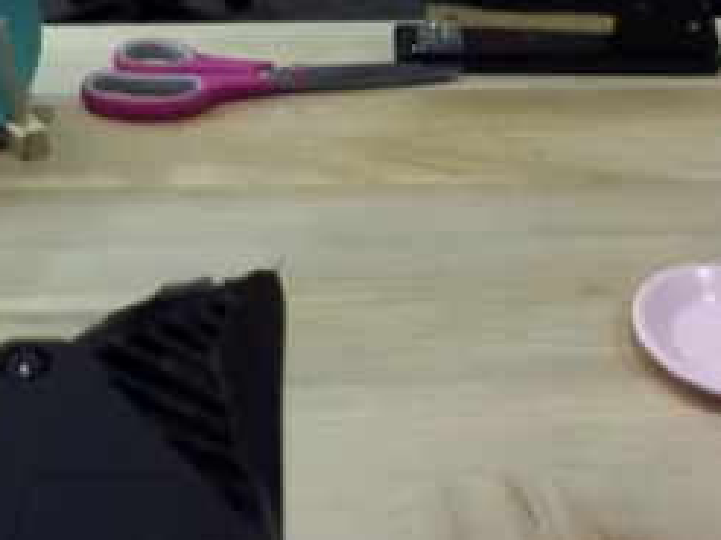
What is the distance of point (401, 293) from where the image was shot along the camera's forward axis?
18.02 inches

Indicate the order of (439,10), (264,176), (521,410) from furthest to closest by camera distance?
(439,10), (264,176), (521,410)

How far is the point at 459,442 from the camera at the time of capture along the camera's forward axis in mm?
393

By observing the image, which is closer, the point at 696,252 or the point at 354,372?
the point at 354,372

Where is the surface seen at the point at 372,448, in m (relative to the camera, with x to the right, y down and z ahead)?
(0.004, 0.064, 0.390)

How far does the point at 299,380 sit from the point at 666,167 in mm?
236

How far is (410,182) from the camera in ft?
1.717

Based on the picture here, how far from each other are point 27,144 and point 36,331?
13.2 centimetres

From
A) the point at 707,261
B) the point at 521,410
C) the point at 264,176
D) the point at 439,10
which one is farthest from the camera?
the point at 439,10

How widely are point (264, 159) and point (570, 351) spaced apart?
0.617 feet

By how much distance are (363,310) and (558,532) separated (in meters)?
0.127

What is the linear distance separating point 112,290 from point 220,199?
7.9cm

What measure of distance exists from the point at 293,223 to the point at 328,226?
0.65 inches

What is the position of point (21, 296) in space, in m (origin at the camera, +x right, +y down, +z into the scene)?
(-0.145, 0.011, 0.447)

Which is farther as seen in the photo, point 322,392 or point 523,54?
point 523,54

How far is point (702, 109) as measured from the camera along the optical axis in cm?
58.4

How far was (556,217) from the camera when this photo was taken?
0.503 meters

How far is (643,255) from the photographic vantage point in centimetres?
48.4

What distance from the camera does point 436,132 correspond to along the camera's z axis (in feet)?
1.830

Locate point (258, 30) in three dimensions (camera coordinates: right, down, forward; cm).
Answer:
(-6.3, -14.8, 64.7)

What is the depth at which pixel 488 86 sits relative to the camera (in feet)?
1.962

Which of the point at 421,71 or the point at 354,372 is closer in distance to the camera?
the point at 354,372

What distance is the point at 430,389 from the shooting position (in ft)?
1.356
